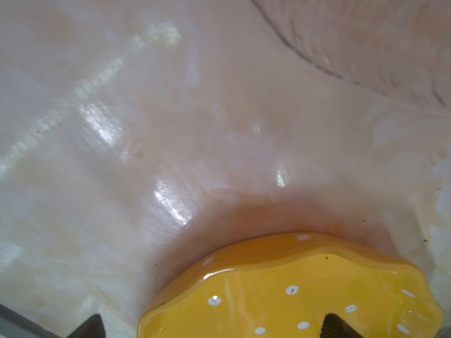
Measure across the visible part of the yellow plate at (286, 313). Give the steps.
Actual size ≈ 17.0 cm
Edge pixels: (142, 316), (444, 316)
Size in the image = 444 - 142 = 302 px
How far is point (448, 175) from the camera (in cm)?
11.1
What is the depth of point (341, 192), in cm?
11.4
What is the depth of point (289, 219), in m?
0.121
